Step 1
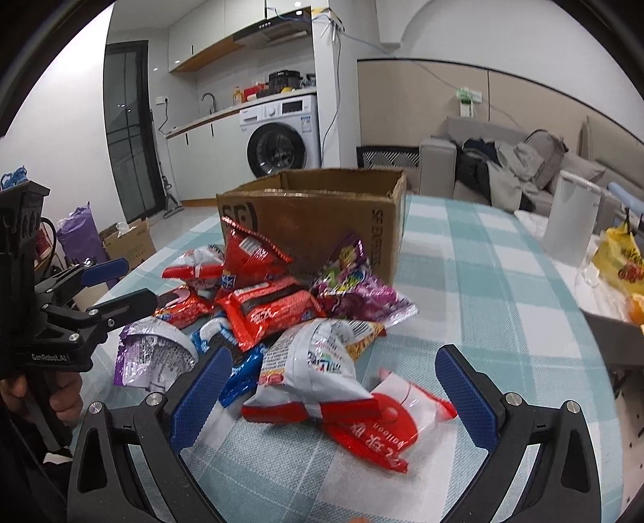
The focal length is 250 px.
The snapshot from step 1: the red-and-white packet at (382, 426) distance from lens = 0.120m.
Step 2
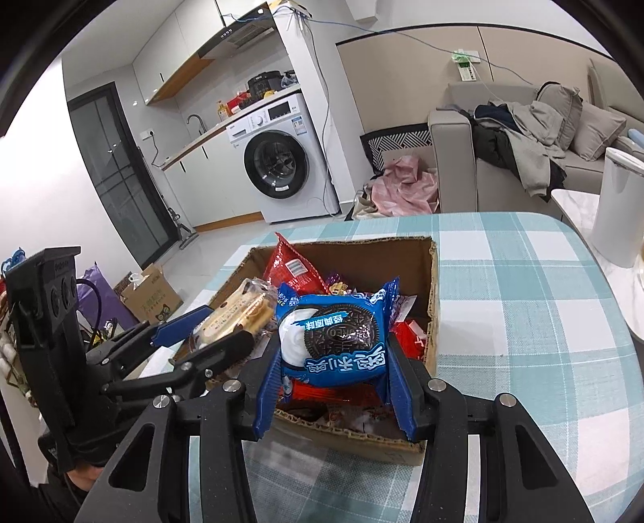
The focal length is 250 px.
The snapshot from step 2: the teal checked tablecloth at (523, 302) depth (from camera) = 0.217m.
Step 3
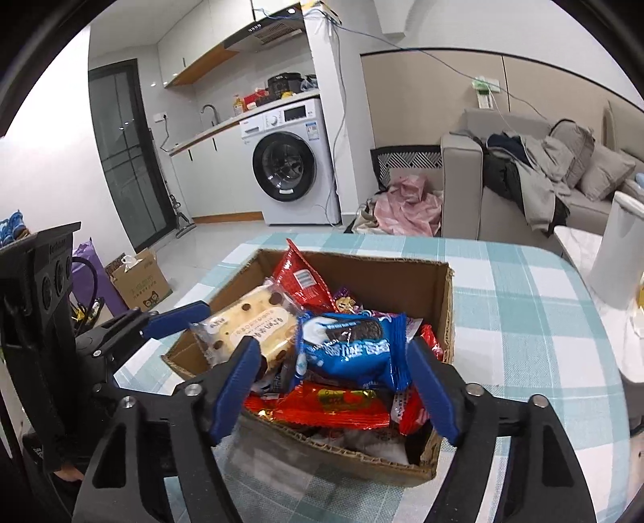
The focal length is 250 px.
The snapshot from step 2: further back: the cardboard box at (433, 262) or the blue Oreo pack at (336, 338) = The cardboard box.
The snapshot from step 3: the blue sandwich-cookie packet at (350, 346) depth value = 0.127m.
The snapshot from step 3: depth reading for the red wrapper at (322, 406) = 0.127m.
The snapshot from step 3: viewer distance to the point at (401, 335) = 0.148m.
